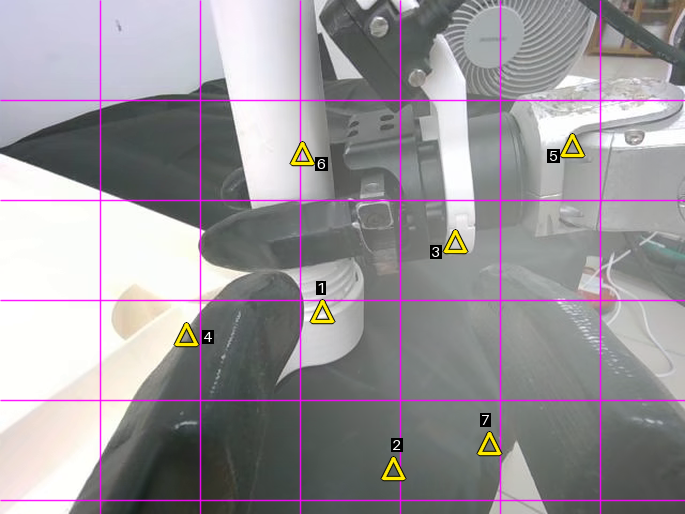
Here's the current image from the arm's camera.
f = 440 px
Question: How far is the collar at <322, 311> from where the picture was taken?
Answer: 20.8 cm

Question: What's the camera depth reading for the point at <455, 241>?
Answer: 16.6 cm

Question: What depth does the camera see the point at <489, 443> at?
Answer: 20.1 cm

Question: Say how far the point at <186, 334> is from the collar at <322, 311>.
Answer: 13.9 cm

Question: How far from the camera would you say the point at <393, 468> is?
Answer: 19.3 cm

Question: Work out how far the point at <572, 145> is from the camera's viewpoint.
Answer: 15.2 cm

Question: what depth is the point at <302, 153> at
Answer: 16.6 cm

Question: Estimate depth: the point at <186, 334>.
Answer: 7.1 cm

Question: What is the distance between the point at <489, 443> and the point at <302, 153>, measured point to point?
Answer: 15.2 cm

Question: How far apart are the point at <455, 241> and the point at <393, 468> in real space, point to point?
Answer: 10.4 cm

